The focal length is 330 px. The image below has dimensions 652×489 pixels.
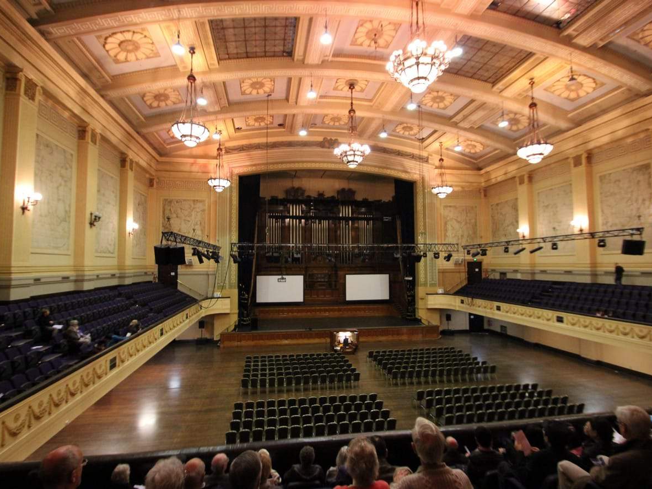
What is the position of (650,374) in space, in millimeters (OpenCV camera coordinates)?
(10266, 4092, 10268)

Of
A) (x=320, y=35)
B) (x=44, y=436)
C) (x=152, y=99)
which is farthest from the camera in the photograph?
(x=152, y=99)

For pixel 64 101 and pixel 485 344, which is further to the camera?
pixel 485 344

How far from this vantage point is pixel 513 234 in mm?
16099

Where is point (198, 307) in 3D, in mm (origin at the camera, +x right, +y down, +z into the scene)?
(-5335, 2619, 13642)

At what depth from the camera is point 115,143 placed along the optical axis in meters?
11.0

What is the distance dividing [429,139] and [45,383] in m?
15.8

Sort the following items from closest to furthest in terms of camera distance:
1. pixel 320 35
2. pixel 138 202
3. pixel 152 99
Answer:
pixel 320 35 → pixel 152 99 → pixel 138 202

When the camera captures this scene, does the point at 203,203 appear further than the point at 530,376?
Yes

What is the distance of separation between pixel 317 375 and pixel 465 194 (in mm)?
13549

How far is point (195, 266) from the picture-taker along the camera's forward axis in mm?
15442

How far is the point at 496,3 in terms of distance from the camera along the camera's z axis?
728cm

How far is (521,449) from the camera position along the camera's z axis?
2.91 metres

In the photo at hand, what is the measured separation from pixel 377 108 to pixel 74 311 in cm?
1105

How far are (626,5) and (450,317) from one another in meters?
14.1

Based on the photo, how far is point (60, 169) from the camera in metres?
8.46

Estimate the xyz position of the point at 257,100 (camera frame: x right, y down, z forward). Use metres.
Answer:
(-2.48, -5.19, 11.77)

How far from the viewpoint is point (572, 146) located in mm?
12636

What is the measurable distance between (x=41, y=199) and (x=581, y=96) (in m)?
15.7

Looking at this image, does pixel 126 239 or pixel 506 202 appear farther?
pixel 506 202

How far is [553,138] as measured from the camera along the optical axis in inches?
523

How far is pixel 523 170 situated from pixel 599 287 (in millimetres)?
6289

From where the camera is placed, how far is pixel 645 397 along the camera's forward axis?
29.4 feet
